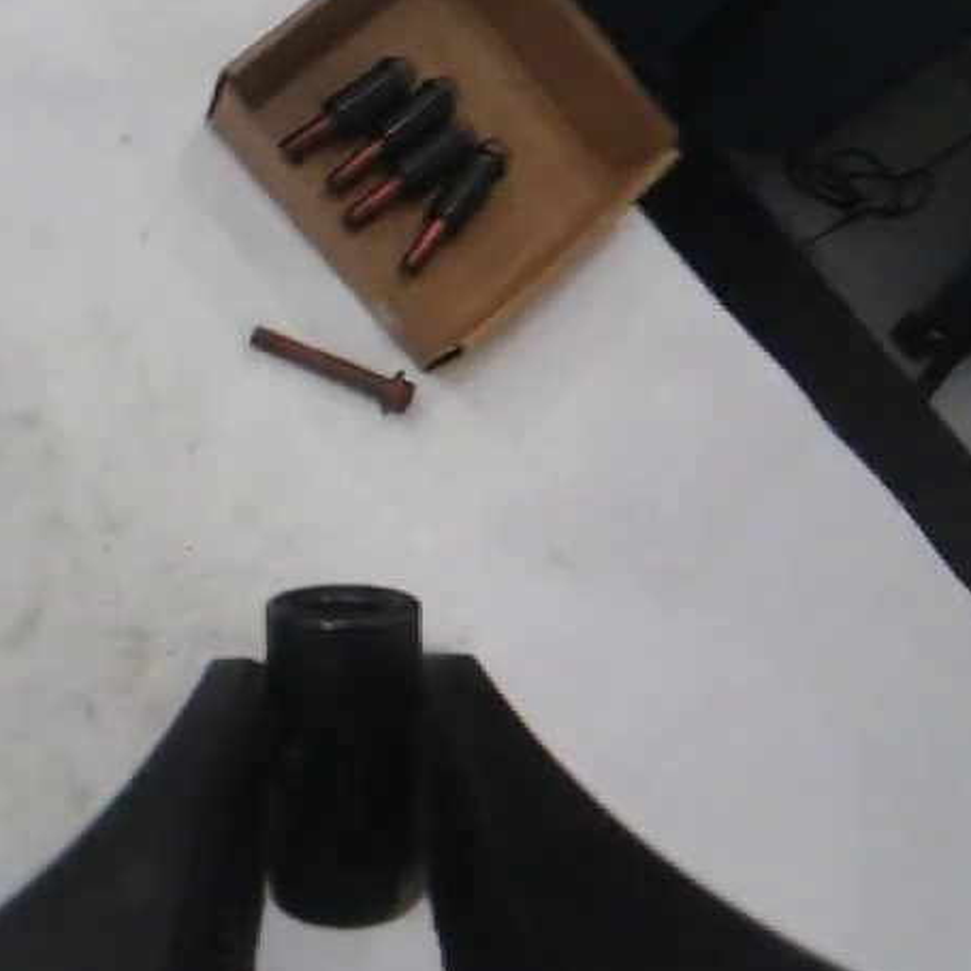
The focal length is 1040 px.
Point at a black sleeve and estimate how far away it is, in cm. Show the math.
Location: (344, 767)
Edge pixels: (344, 585), (344, 927)
Size in the image = 927 - 585 = 342 px
Real size: about 3.5 cm
Depth = focal length * real size / size in the image = 1040 * 3.5 / 342 = 10.6 cm
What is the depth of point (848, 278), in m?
1.496
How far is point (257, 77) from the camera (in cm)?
45.0
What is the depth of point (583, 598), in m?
0.476
